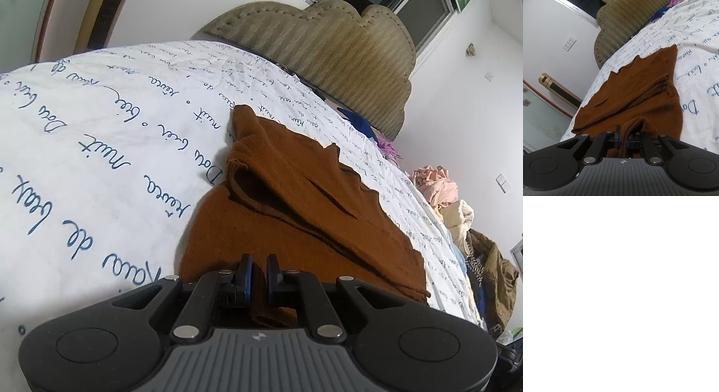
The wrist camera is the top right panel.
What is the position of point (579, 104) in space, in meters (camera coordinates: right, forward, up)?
(-0.453, 1.167, -0.071)

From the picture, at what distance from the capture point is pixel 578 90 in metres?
1.338

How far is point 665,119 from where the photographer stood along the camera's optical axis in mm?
148

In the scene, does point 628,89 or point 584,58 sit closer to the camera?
point 628,89

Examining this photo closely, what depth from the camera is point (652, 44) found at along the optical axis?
0.376 m

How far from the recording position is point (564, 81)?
126.4 cm

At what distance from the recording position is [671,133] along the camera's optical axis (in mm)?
127

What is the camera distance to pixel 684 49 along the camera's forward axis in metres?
0.216

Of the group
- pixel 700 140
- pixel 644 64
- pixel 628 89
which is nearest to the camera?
pixel 700 140

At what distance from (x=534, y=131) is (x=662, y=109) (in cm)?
106.1

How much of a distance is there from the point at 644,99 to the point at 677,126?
0.102 m

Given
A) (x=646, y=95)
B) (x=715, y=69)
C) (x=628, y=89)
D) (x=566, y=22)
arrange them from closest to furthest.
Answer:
(x=715, y=69)
(x=646, y=95)
(x=628, y=89)
(x=566, y=22)

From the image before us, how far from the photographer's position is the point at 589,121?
340 millimetres

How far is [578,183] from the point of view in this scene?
36 millimetres

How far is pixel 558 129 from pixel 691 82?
4.086 ft

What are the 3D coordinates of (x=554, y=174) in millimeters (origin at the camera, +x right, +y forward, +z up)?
(-33, 39, -37)

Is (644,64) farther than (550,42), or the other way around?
(550,42)

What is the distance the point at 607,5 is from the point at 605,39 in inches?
19.10

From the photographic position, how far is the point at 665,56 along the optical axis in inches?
9.15

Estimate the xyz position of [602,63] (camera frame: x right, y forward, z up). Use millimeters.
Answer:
(-220, 1257, 404)

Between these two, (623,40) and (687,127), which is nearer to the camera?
(687,127)

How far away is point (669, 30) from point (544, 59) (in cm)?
139.0

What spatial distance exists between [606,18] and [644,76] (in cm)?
123.4
